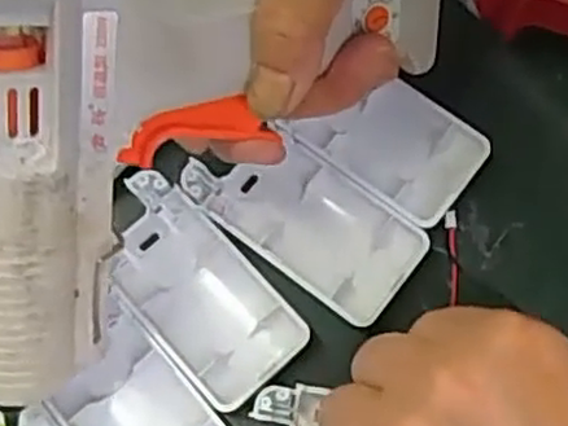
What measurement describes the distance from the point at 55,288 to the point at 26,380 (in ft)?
0.118

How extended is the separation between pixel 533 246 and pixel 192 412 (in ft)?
0.488

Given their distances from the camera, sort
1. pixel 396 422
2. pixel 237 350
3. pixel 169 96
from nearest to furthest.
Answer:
pixel 396 422, pixel 169 96, pixel 237 350

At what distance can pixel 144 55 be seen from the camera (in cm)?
26.6

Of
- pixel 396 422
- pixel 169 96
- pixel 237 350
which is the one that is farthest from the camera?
pixel 237 350

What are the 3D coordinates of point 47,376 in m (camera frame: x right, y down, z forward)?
(-0.079, 0.054, 0.294)

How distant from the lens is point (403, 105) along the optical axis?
362 mm

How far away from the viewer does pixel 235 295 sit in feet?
1.128

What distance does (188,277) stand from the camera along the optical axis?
0.347 metres

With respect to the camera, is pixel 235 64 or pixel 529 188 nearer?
pixel 235 64

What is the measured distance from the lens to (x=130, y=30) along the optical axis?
0.259 meters

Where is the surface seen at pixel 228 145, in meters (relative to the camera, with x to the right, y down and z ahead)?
(-0.019, -0.023, 0.306)

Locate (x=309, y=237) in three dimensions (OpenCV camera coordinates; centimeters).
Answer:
(1.0, 1.0, 35.1)

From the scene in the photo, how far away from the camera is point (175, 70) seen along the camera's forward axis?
0.273 meters

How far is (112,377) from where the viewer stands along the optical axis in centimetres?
34.0

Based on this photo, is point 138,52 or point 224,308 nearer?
point 138,52

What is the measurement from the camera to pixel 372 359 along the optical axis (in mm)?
286

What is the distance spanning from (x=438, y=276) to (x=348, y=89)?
90mm

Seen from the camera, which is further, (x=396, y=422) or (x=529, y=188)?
(x=529, y=188)

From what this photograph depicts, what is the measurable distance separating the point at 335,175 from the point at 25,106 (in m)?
0.135

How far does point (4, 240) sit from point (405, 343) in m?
0.128

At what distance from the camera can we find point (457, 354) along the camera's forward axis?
0.256 meters

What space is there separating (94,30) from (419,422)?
0.471 feet
